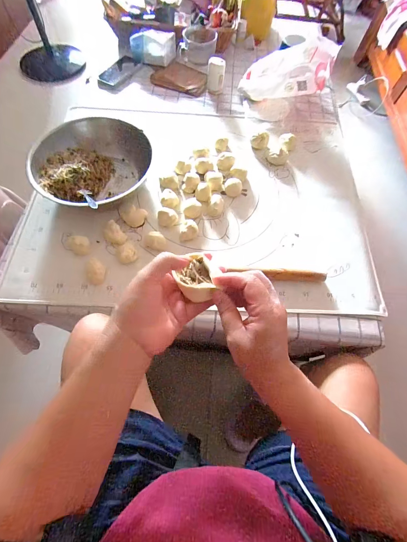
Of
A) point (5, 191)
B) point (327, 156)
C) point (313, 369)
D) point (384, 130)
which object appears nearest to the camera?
point (313, 369)

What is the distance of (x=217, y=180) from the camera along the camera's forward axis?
630mm

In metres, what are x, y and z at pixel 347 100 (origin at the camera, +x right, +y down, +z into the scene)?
(0.925, -1.097, 1.642)

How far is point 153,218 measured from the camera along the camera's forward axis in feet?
1.936

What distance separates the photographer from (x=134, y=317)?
0.246m

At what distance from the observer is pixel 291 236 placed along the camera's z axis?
1.929 feet

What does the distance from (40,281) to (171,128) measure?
522mm

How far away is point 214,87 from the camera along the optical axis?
0.788m

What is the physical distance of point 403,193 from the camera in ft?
4.079

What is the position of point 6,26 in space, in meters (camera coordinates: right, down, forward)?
(-1.246, -1.543, 1.612)

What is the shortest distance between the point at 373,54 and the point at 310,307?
76.83 inches

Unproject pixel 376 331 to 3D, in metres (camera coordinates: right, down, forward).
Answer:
(0.340, 0.119, 0.501)

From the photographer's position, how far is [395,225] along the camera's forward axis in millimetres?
1304

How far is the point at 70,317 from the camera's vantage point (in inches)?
19.55

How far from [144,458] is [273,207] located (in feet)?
1.803

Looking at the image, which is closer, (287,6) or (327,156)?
(327,156)

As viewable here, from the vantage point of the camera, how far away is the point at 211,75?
2.496ft

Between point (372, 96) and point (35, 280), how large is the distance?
6.674 ft

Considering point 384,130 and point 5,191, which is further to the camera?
point 384,130

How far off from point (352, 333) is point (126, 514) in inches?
18.07

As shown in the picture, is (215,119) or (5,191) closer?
(215,119)

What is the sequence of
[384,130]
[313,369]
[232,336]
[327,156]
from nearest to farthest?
1. [232,336]
2. [313,369]
3. [327,156]
4. [384,130]

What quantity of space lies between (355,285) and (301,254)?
0.422 ft
